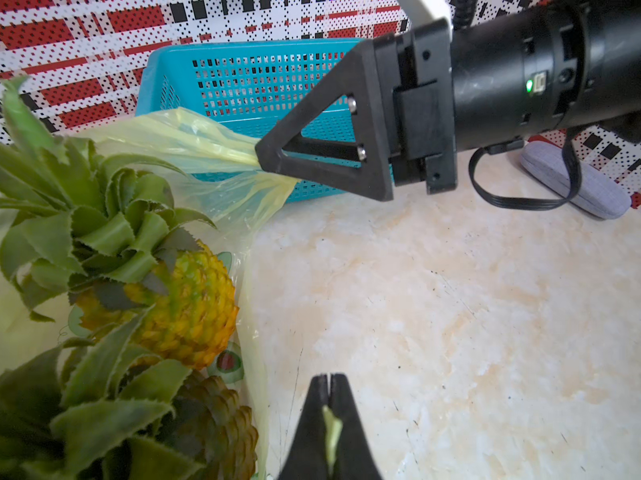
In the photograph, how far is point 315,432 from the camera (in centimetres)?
6.9

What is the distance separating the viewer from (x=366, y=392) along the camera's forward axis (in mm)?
256

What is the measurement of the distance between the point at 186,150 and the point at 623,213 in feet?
1.835

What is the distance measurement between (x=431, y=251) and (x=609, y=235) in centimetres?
27.7

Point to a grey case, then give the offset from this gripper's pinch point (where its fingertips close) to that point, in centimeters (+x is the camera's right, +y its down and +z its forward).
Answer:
(600, 195), offset (40.4, -11.1, 28.4)

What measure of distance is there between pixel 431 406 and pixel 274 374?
151 millimetres

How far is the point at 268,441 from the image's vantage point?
233mm

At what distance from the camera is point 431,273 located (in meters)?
0.331

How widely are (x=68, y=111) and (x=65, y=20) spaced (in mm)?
113

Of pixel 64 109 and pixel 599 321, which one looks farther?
pixel 64 109

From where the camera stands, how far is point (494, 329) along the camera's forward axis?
29.6 centimetres

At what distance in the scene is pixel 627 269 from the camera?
13.80 inches

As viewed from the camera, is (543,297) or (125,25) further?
(125,25)

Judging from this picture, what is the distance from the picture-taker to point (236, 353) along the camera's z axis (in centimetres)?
26.2

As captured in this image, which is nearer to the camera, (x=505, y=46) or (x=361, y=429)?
(x=361, y=429)

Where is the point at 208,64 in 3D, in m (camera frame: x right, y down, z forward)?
(-0.171, -0.254, 0.418)

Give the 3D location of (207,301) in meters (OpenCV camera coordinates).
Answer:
(-0.079, 0.041, 0.191)

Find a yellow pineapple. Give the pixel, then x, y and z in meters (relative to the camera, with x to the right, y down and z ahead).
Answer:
(188,307), at (-0.085, 0.041, 0.177)

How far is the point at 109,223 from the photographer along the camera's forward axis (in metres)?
0.127
